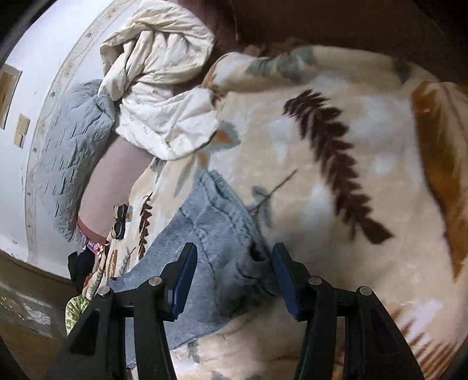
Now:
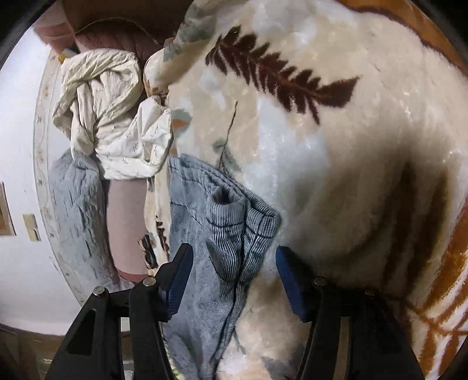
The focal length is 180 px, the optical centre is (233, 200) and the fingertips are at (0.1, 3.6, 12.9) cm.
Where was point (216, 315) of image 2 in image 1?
[190, 328]
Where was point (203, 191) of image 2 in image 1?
[229, 227]
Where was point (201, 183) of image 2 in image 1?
[231, 218]
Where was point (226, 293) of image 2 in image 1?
[216, 321]
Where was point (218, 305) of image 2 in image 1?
[198, 323]
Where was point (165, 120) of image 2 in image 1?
[210, 123]
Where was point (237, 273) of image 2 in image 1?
[232, 311]
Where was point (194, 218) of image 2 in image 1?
[198, 236]
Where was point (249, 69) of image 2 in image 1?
[323, 151]
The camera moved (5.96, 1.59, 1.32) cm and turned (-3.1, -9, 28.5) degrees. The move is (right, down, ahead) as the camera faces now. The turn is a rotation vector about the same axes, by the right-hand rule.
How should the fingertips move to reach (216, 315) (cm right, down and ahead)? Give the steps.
Match in image 1: (190, 328)
Lens distortion: too large to triangulate
Estimated depth ≈ 14.0 cm
Right of the camera ≈ -1.5 cm
Down from the camera ≈ 10.6 cm
Offset = (right, down, depth) - fingertips = (-1.5, 10.6, 14.0) - (0.1, 3.6, 12.9) = (-1.6, 7.0, 1.1) cm
If I closed now, would that point be between the fingertips? no
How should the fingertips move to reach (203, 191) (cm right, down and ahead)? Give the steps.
Match in image 1: (229, 227)
Lens distortion: small
With the camera's turn undone = (229, 227) rotated by (3.1, 9, -28.5) degrees = (267, 209)
Shift in x = 267 - 203 = 64 px
Pixels from centre = 267 - 233 = 34 px
Depth = (focal length * move right - pixels from centre * move ahead) / shift = (180 * 5.96 - 34 * 1.32) / 64 = (1072.8 - 44.88) / 64 = 1027.92 / 64 = 16.1 cm
Right of the camera = (x - centre x) * depth / focal length = (203 - 233) * 16.1 / 180 = -2.7 cm
Down from the camera = (y - centre y) * depth / focal length = (191 - 200) * 16.1 / 180 = -0.8 cm
Offset = (right, down, depth) - fingertips = (-2.7, -0.8, 16.1) - (0.1, 3.6, 12.9) = (-2.8, -4.4, 3.2) cm
If I closed now, would that point be between the fingertips? no
